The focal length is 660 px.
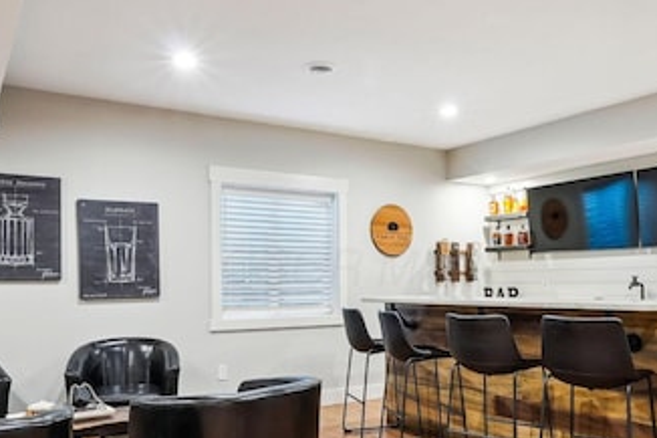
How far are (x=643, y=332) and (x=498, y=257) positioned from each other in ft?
12.4

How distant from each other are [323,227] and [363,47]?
8.10 ft

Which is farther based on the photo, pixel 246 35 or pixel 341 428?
pixel 341 428

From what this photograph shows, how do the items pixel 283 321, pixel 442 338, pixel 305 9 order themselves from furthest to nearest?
1. pixel 283 321
2. pixel 442 338
3. pixel 305 9

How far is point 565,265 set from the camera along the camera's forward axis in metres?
6.40

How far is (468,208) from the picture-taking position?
719cm

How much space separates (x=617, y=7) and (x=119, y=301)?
3.87m

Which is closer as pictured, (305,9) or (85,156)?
(305,9)

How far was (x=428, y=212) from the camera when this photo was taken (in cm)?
684

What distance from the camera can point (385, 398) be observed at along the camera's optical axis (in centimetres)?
512

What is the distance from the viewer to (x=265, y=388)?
9.54ft

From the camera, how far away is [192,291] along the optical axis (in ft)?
17.6

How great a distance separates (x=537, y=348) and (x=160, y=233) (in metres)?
2.99

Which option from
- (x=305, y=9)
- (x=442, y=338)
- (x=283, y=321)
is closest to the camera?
(x=305, y=9)

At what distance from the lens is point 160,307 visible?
5214 millimetres

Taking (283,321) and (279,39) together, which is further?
(283,321)

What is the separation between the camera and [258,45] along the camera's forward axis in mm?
3999

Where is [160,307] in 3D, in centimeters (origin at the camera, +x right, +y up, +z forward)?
(-132, -70, 521)

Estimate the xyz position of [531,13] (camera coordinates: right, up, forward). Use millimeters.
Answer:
(1072, 1078, 3546)

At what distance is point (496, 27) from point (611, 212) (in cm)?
289

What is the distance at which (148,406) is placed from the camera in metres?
2.75

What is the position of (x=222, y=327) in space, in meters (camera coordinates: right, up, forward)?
(-0.87, -0.91, 5.46)

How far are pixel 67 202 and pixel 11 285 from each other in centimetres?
70
